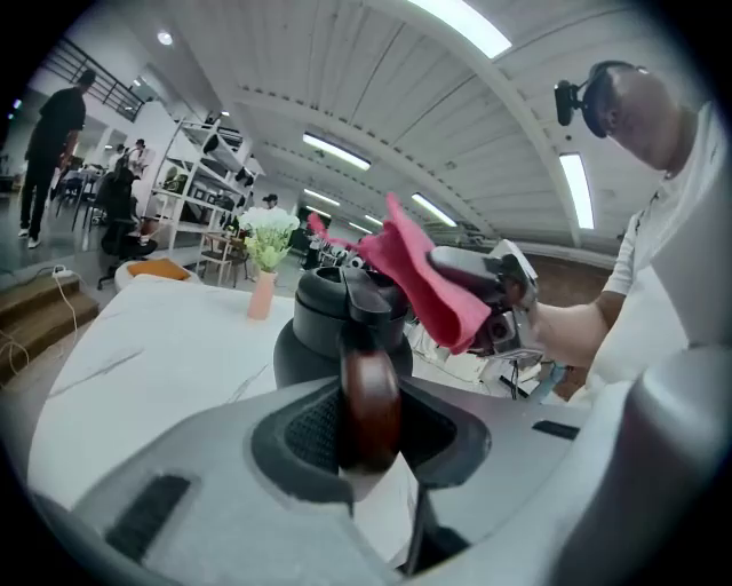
The brown kettle handle at (368, 406) and the spot at pixel (477, 159): which one is nearer to the camera?
=> The brown kettle handle at (368, 406)
depth from camera for the spot at pixel (206, 277)
=> Around 6.4 feet
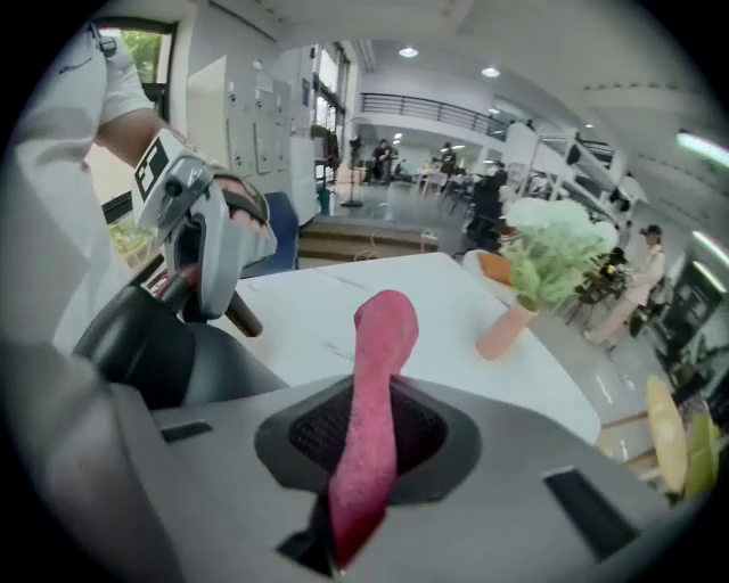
The spot at pixel (268, 178) and the cloth at (375, 399): which one is nearer to the camera?
=> The cloth at (375, 399)
depth from camera for the spot at pixel (428, 227)
=> Around 8.1 feet
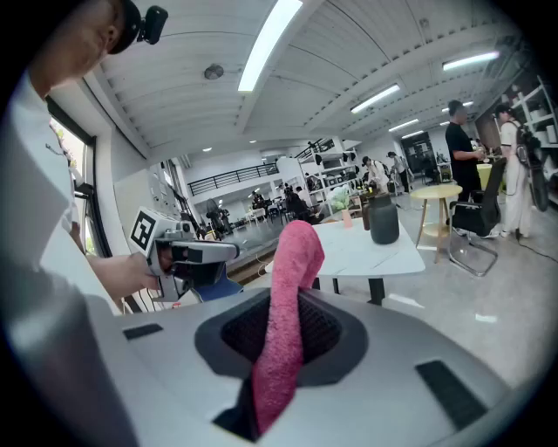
The cloth at (292, 289) and the spot at pixel (256, 133): which one is nearer to the camera?
=> The cloth at (292, 289)
depth from camera for the spot at pixel (175, 135)
=> Around 6.0 feet
